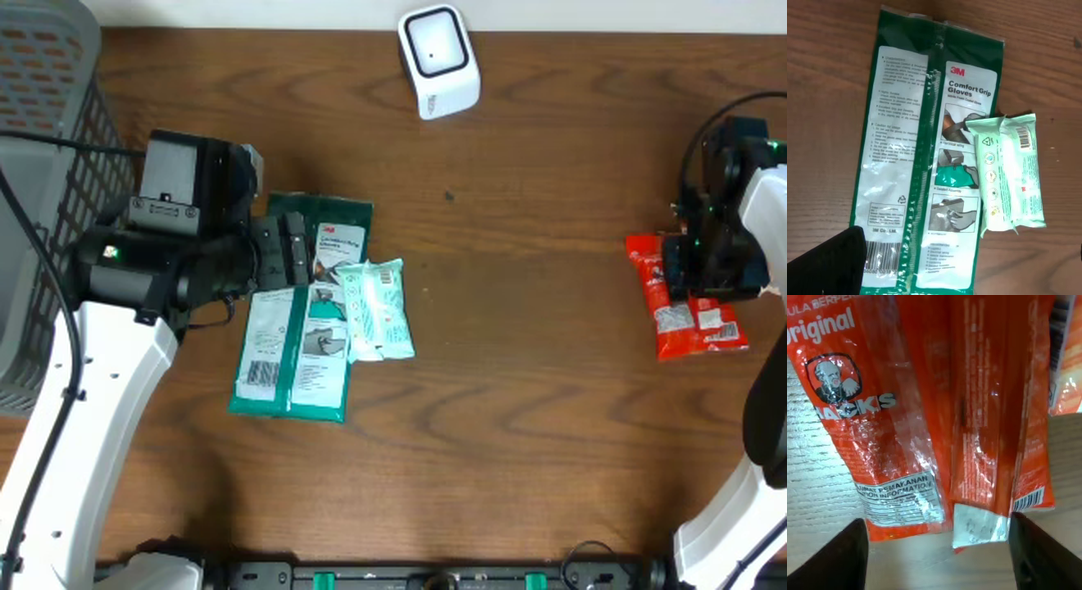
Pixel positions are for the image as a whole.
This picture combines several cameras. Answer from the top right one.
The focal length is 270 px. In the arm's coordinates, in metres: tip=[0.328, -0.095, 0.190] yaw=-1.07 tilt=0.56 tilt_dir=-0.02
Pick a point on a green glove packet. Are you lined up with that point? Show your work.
Green glove packet: at (905, 147)
Where the gripper would land: (917, 184)
Gap right in the image: about -0.012 m
Gap up in the image: about 0.037 m
Image right, in the arm's axes = (cos(yaw), sin(yaw)) = (cos(-1.07), sin(-1.07)) = (0.480, -0.877)
Image up, in the arm's axes = (-sin(yaw), cos(yaw)) = (0.877, 0.480)
Move = gap right * image right + gap up * image up = -0.012 * (0.480, -0.877) + 0.037 * (0.877, 0.480) = (0.027, 0.028) m
Target = tip + move = (0.328, -0.095) + (0.027, 0.028) = (0.355, -0.067) m
Length of the move = sqrt(0.027^2 + 0.028^2) = 0.039 m
Lined up (within 0.02 m)? 0.039 >= 0.02, so no
